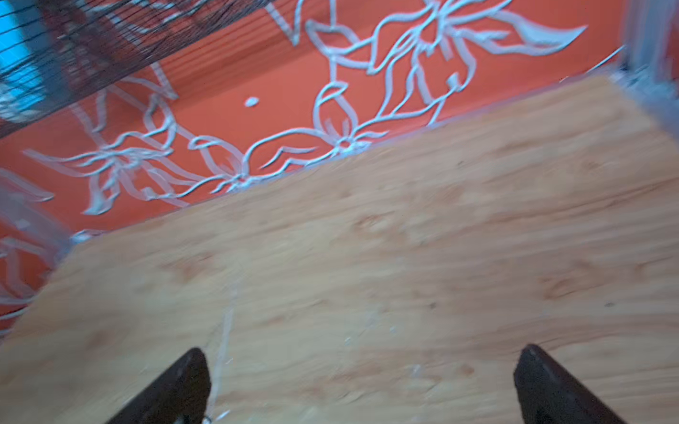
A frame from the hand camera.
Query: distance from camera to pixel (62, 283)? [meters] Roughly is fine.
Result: 0.72 meters
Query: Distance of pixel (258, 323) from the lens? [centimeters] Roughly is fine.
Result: 43 centimeters
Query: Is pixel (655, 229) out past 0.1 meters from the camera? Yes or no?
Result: yes
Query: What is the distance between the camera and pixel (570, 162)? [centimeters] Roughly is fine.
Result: 36 centimeters
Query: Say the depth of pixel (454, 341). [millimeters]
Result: 306 millimeters
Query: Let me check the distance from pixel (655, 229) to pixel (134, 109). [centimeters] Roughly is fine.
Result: 74 centimeters
